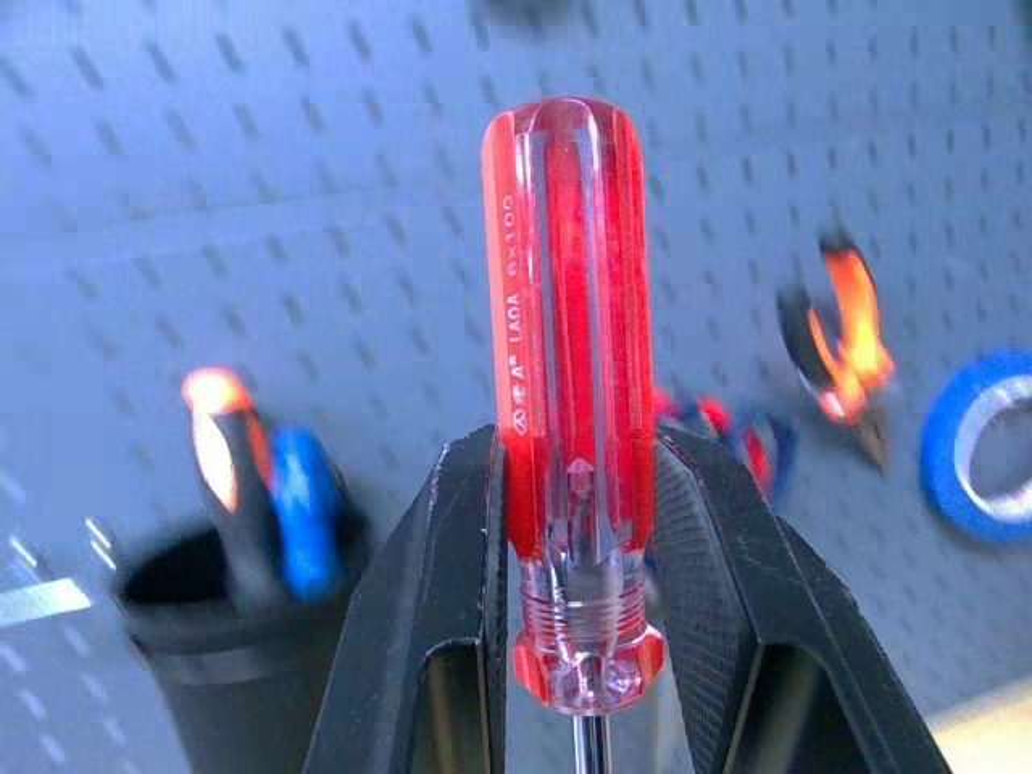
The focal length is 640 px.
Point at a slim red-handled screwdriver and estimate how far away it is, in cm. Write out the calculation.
Pixel: (565, 197)
Edges: (502, 438), (654, 432)
Apparent size = sqrt((654 - 502)**2 + (438 - 432)**2) = 152 px
Real size ~ 2.2 cm
Distance from the camera = focal length * real size / apparent size = 640 * 2.2 / 152 = 9.3 cm
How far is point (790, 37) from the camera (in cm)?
31.3
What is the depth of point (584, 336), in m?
0.088
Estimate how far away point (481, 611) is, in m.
0.063
